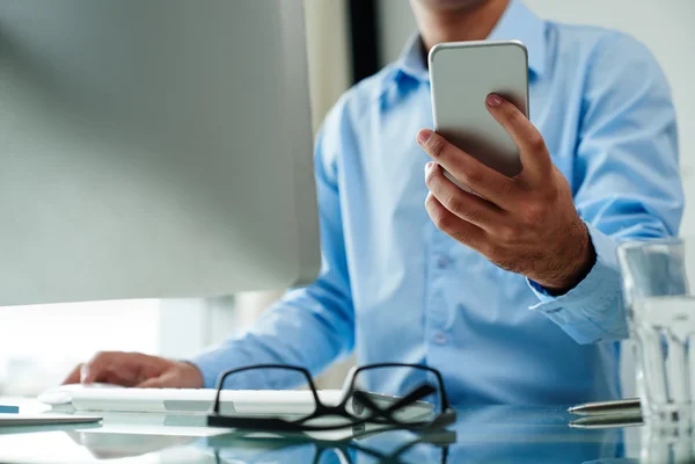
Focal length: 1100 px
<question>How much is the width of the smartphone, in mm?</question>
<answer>68 mm</answer>
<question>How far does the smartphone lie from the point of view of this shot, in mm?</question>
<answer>780 mm</answer>
